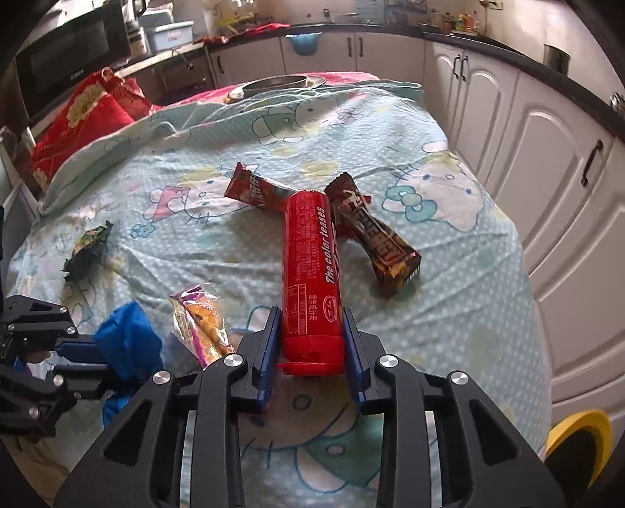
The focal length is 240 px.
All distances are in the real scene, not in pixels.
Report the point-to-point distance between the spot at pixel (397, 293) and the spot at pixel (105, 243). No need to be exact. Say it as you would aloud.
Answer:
twenty-six centimetres
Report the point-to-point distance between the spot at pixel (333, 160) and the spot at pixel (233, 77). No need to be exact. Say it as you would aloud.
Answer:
one hundred forty-four centimetres
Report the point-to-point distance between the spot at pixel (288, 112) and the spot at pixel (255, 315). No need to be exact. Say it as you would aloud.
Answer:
twenty-five centimetres
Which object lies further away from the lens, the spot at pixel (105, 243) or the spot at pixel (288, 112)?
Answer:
the spot at pixel (288, 112)
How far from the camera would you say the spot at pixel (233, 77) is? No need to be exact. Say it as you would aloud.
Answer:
one hundred eleven centimetres
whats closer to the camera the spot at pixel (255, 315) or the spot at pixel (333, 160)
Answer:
the spot at pixel (255, 315)
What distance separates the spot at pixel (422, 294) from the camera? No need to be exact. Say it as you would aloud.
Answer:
thirteen centimetres
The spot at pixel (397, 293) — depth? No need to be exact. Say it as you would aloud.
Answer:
thirteen centimetres
